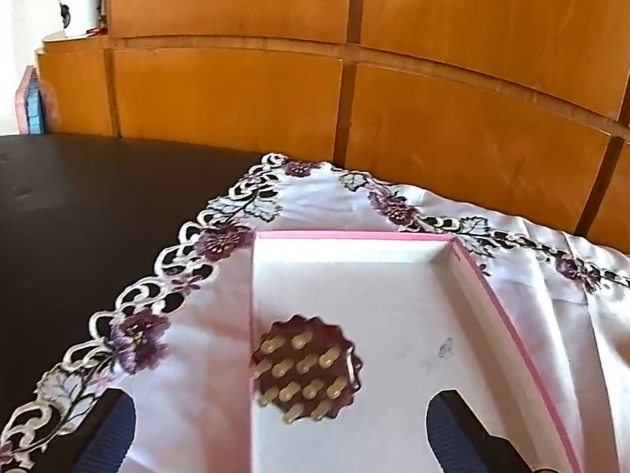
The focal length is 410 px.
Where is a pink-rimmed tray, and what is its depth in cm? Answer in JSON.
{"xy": [511, 343], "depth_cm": 26.2}
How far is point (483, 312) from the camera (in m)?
0.30
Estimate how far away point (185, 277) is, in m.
0.35
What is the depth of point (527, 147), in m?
0.46
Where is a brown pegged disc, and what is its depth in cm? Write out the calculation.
Pixel: (307, 378)
Edges: (253, 372), (362, 363)
Apparent size = √((362 - 253)² + (372 - 363)²) = 109 px
Physical size ≈ 6.3 cm
Depth = focal length · physical size / apparent size = 410 · 6.3 / 109 = 23.7 cm
